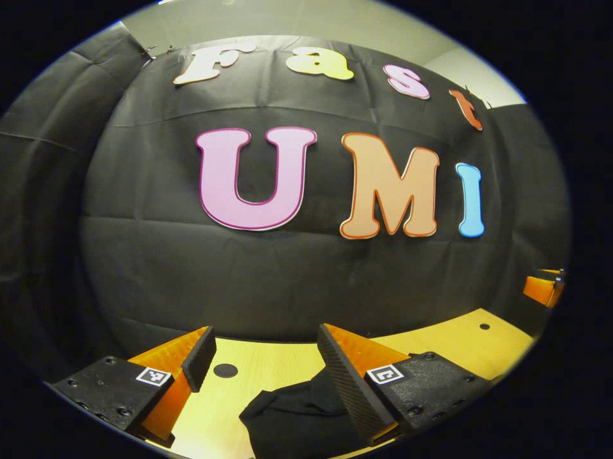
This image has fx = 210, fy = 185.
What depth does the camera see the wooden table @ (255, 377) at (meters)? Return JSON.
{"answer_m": 0.294}

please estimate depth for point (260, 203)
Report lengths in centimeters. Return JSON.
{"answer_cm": 46.2}

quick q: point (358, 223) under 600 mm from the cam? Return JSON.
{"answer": true}

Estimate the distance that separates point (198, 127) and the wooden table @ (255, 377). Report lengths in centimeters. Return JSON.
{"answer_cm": 71.1}

